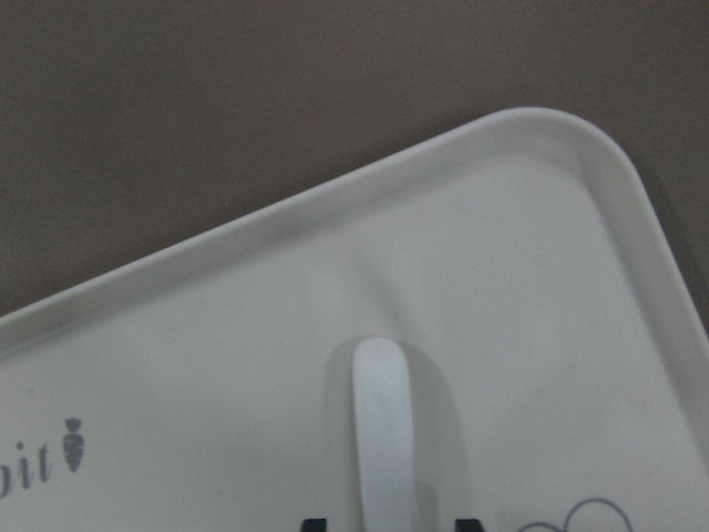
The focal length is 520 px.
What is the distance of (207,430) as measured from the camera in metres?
0.167

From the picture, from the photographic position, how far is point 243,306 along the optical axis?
168 mm

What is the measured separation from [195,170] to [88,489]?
0.110 metres

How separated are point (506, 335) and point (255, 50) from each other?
0.124 metres

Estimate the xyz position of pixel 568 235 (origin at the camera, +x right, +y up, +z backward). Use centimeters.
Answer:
(6.8, 1.1, -16.5)

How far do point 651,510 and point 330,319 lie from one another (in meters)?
0.118

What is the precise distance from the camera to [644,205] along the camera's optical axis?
0.502ft

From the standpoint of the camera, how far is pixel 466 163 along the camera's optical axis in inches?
6.50

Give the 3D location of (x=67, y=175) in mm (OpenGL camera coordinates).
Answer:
(-96, 31, -172)

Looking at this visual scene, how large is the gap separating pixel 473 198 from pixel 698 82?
0.082 m

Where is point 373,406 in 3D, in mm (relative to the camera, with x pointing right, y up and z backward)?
(6, -42, -159)

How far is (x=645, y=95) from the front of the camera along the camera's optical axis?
0.166 metres

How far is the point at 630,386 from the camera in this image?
0.534 ft

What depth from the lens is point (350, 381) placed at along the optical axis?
0.166m

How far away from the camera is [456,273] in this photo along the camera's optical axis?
166mm

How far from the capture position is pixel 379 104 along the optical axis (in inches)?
6.66

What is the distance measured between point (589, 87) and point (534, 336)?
83 millimetres
